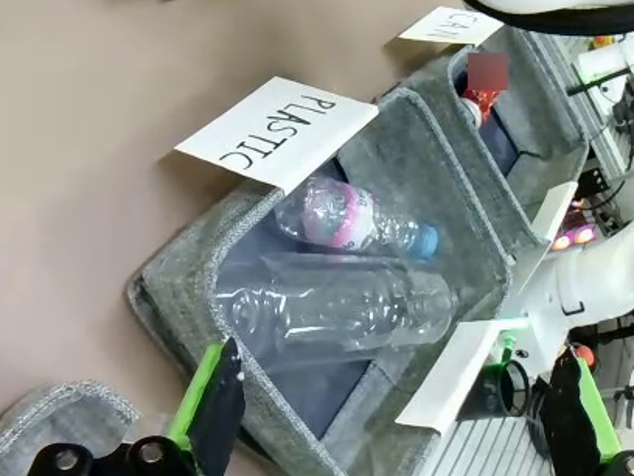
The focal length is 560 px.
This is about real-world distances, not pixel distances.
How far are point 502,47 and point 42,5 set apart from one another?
597 millimetres

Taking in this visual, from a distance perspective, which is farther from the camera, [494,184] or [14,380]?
[494,184]

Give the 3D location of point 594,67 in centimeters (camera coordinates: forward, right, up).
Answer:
(153.0, 84.6, 52.3)

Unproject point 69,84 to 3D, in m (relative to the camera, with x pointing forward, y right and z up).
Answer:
(0.372, -0.181, 0.109)

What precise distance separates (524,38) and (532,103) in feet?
0.324

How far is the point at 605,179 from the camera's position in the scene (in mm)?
1810

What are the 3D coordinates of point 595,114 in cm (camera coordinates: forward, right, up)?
(159.8, 87.6, 38.9)

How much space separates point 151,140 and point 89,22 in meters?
0.108

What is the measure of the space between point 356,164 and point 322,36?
0.501 feet

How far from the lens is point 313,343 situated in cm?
45.6

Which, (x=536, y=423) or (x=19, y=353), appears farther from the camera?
(x=536, y=423)

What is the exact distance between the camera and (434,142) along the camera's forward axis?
1.591 feet

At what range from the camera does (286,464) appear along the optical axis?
0.369m

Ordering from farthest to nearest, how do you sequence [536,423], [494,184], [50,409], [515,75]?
[536,423] → [515,75] → [494,184] → [50,409]

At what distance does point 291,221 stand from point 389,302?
12.6 centimetres

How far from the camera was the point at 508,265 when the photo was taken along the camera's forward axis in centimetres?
51.9

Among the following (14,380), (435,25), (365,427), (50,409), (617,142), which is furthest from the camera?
(617,142)

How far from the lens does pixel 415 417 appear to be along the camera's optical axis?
16.54 inches

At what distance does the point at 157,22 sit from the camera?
0.435 m

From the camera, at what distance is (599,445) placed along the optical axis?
9.7cm

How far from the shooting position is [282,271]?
0.453 metres

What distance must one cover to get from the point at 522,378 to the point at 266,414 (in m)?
0.575

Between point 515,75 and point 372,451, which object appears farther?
point 515,75
